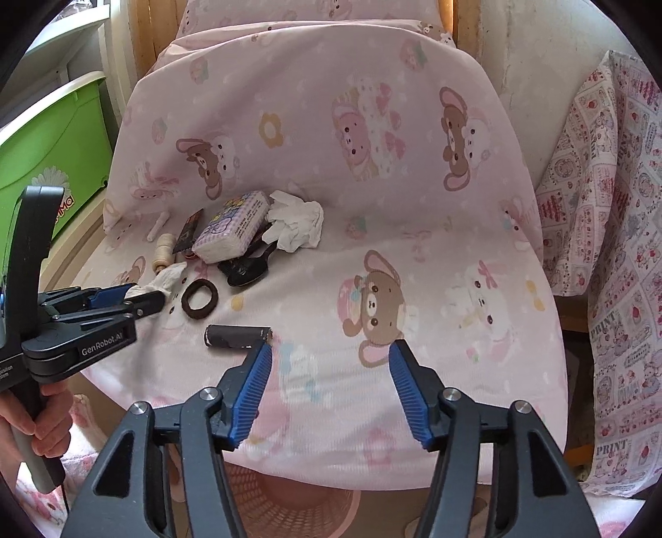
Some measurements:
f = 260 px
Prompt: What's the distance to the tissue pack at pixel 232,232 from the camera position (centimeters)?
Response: It's about 19.5 centimeters away.

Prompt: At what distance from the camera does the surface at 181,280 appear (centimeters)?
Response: 21.3 centimeters from the camera.

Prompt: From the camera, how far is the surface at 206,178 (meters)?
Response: About 0.255 meters.

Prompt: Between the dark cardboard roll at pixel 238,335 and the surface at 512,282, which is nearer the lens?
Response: The dark cardboard roll at pixel 238,335.

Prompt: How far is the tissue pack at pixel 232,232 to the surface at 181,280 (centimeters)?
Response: ~7.5 centimeters

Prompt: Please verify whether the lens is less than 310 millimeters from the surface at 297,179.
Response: yes

